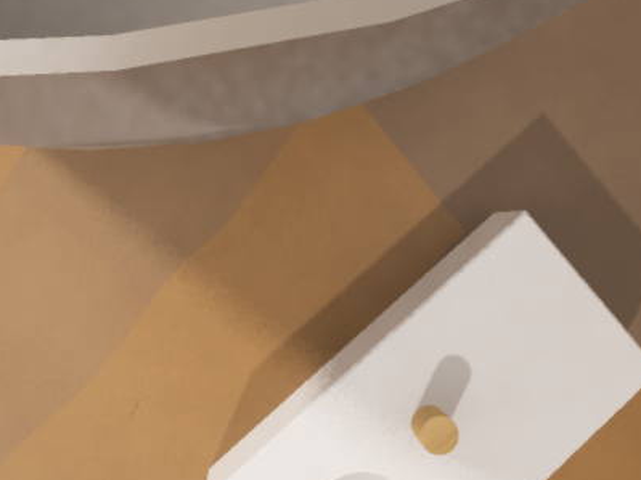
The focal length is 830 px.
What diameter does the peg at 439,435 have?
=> 0.3 inches
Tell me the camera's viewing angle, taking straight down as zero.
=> 4 deg
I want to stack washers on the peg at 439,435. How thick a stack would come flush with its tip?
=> 0.4 inches
